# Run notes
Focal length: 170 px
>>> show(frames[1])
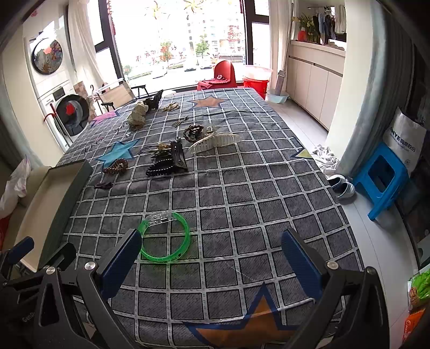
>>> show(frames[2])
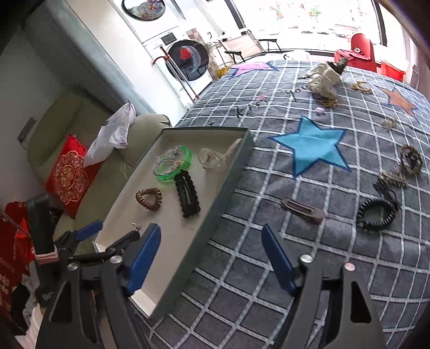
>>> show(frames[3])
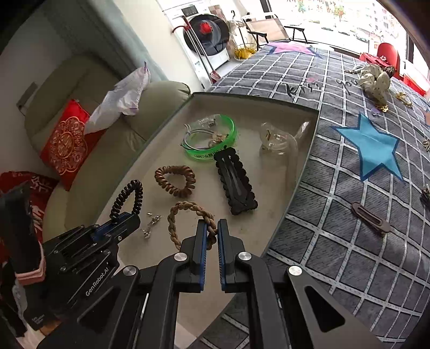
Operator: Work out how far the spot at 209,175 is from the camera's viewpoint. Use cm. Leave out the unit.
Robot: 20.0
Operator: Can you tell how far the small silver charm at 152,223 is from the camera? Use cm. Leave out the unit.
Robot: 19.5
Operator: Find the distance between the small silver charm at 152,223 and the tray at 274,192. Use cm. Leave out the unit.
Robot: 14.8
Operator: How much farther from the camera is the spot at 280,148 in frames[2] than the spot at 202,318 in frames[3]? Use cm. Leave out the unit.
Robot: 10.3
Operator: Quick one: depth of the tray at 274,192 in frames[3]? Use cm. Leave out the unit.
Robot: 16.2
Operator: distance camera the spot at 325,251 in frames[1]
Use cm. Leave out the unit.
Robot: 16.8
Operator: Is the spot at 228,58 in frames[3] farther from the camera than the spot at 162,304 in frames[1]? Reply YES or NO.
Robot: YES
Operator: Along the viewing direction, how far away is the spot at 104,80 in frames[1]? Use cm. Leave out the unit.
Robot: 152.4
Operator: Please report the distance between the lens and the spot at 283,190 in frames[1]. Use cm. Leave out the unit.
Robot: 24.7
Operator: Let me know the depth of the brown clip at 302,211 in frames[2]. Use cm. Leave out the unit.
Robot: 16.7
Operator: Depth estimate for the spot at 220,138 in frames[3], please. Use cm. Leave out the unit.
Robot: 20.8
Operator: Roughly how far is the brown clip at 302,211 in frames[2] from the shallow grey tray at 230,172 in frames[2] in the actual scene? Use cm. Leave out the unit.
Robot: 10.0
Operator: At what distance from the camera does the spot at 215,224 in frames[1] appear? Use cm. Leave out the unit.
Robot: 22.1
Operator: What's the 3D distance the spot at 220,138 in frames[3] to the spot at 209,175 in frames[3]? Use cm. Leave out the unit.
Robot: 5.0
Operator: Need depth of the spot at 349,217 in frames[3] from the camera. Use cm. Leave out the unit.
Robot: 12.0
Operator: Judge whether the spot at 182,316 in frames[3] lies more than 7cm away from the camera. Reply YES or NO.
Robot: YES
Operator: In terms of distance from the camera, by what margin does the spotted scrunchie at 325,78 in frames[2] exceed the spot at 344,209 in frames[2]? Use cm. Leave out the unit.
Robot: 6.4
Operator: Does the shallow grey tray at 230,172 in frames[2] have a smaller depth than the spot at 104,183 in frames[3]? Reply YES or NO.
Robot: YES
